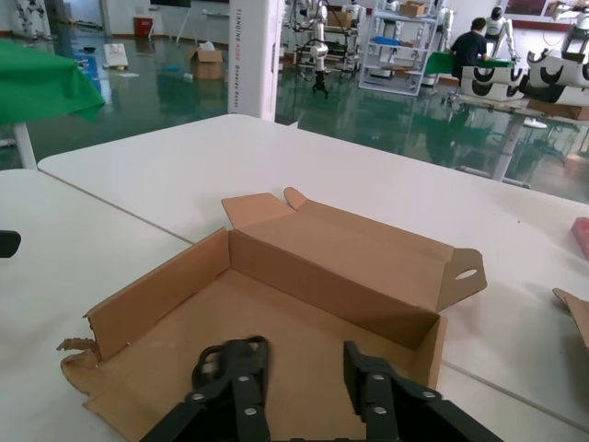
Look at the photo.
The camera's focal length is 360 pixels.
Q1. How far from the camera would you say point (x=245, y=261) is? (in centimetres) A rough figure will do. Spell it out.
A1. forty-three centimetres

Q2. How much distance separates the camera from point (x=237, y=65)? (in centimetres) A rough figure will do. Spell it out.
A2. two hundred seventy-four centimetres

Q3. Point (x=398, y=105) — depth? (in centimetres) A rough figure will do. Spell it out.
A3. five hundred fifty-eight centimetres

